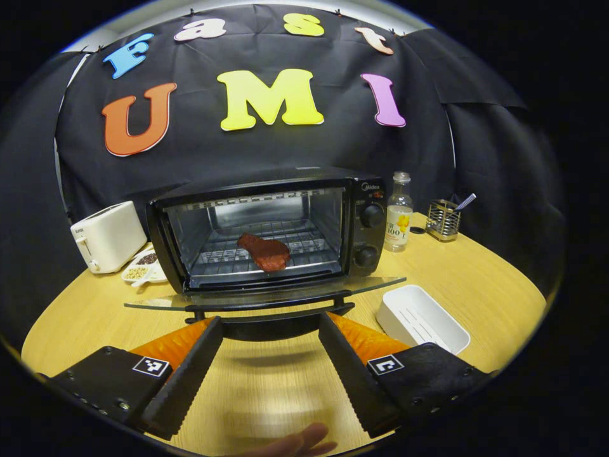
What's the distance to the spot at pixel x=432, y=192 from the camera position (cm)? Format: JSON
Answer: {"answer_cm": 76.4}
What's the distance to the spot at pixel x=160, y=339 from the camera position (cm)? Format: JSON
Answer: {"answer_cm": 8.0}
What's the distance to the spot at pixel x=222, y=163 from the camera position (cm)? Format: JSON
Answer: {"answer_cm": 56.6}
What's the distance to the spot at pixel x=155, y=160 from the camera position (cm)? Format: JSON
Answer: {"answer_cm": 49.3}
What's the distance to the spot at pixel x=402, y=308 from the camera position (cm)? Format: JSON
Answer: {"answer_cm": 26.3}
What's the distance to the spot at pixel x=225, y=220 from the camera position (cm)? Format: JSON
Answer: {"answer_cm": 50.4}
